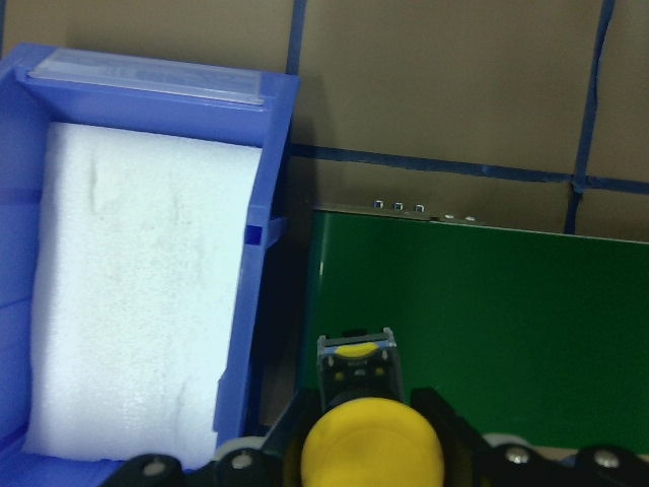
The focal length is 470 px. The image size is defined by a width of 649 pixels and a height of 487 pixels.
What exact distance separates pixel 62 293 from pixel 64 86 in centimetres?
15.0

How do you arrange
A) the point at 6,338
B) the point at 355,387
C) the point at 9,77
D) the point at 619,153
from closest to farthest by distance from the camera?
the point at 355,387 → the point at 9,77 → the point at 6,338 → the point at 619,153

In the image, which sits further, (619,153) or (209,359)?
(619,153)

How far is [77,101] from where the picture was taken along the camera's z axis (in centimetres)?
32.6

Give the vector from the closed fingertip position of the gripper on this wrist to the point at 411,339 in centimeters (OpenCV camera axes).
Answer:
(4.5, 0.7, 15.9)

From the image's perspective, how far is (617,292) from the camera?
31.9 cm

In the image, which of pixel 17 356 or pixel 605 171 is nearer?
pixel 17 356

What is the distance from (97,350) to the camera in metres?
0.357

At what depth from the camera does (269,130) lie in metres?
0.289

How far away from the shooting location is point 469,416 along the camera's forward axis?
32.3cm

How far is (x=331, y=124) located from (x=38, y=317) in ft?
0.885

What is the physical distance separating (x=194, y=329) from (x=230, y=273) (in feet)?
0.168

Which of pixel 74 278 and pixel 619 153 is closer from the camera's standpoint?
pixel 74 278

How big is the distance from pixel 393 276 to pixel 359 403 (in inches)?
7.35

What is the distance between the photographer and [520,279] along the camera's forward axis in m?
0.318

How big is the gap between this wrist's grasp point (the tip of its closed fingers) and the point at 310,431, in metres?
0.031

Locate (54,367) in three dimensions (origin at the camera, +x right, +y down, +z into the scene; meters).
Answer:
(-0.208, 0.093, 0.357)

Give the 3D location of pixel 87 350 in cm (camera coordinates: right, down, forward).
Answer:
(-18.2, 8.0, 35.7)

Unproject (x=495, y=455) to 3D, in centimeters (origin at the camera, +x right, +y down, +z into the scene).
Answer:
(3.9, 4.9, 11.0)

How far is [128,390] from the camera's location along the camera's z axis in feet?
1.180

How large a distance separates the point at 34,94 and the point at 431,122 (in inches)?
11.44

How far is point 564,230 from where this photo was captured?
0.387 metres

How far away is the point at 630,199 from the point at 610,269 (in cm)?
10.4

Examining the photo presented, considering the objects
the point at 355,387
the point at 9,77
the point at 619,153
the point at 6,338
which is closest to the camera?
the point at 355,387

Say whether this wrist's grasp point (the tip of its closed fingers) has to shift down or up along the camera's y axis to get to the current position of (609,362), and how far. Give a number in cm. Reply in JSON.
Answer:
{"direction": "down", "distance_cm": 2.3}

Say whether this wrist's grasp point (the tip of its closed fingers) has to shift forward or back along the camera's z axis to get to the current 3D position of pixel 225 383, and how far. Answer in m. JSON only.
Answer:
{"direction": "forward", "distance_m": 0.094}

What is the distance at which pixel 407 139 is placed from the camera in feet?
1.247
